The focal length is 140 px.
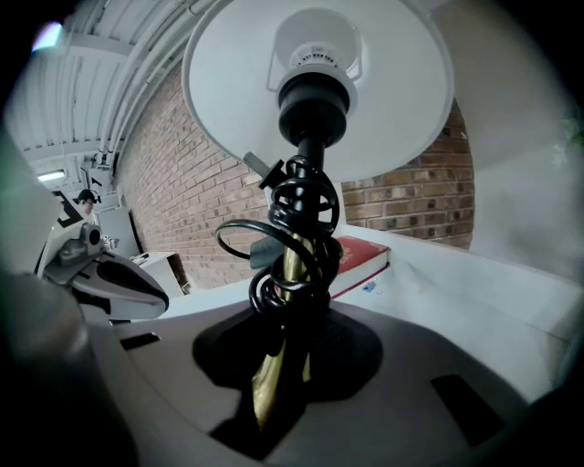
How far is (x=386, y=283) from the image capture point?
0.792 ft

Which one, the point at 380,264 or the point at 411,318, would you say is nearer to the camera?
the point at 411,318

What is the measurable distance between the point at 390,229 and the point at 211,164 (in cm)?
95.1

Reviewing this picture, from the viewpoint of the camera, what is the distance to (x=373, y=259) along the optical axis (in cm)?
27.0

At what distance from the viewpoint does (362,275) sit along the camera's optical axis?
0.268 m

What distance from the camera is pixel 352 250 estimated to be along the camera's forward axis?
1.060 feet

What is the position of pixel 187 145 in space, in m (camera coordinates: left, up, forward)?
(0.697, 0.565, 0.691)

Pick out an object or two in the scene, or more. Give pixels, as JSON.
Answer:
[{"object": "brass stem", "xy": [275, 384]}]

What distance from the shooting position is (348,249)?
334 mm

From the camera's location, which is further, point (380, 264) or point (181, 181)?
point (181, 181)

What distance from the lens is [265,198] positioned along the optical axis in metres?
0.630

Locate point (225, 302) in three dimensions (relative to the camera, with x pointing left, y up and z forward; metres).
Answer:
(0.163, -0.172, 0.293)

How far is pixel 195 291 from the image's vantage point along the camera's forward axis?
1.119m

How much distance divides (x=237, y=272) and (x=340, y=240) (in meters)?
0.705

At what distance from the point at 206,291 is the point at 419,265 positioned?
0.535 m

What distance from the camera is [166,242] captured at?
1.095m

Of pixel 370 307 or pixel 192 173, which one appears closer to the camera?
pixel 370 307

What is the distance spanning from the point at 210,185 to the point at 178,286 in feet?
3.702
